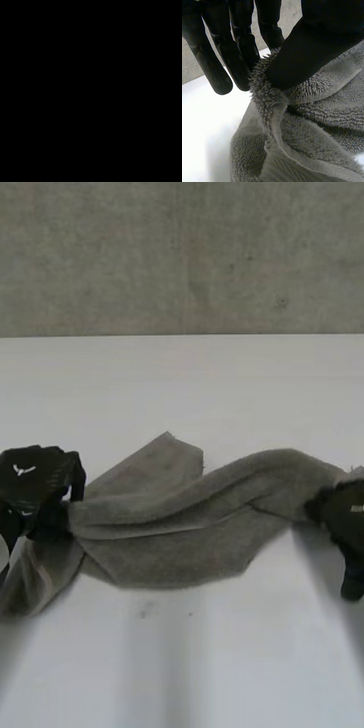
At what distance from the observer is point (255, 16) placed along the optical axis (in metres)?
0.696

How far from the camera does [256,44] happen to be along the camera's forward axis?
73.9 cm

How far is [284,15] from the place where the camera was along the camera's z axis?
78.1cm

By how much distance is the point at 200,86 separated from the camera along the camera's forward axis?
0.505m

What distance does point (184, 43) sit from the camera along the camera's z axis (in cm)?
56.7

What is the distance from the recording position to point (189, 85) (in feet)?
1.801

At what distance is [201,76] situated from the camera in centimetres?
63.1

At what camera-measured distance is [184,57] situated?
1.907ft
